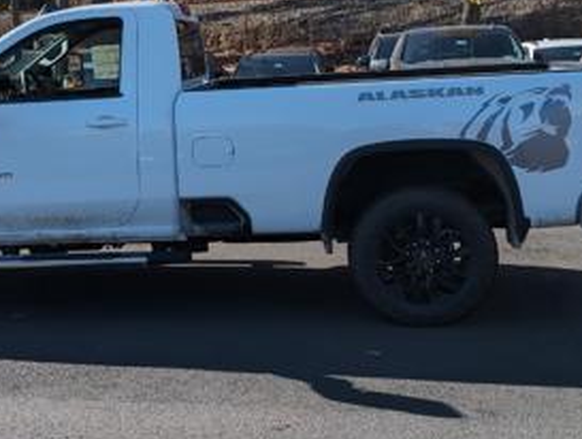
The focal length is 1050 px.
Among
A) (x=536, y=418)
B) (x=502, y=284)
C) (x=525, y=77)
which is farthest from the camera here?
(x=502, y=284)

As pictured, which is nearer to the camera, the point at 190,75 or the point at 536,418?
the point at 536,418

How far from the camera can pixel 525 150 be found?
6.55 m

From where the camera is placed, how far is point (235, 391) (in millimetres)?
5551

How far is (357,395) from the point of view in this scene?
18.0ft

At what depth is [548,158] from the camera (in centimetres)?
658

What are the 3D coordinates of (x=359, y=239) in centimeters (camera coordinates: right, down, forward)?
(42, 12, 666)

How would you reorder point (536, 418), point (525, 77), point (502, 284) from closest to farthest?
1. point (536, 418)
2. point (525, 77)
3. point (502, 284)

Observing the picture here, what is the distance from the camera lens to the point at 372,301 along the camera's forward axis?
6.72 meters

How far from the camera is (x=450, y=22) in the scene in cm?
2475

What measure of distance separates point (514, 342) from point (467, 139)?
4.02 feet

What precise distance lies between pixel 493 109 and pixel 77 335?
2.90 metres

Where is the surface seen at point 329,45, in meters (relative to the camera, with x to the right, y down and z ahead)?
(0.92, -4.22, 25.56)

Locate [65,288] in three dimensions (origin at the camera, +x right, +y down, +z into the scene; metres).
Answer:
(-1.69, 0.52, 7.78)

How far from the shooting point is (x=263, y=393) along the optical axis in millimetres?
5520

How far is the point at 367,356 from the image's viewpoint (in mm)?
6136

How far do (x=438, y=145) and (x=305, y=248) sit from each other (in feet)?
10.0

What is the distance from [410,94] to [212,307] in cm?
201

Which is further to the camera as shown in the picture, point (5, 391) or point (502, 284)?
point (502, 284)

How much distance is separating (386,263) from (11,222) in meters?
2.40

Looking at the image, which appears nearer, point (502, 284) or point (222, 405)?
point (222, 405)

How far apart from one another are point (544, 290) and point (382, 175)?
175 cm

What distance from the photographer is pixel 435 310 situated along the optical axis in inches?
264
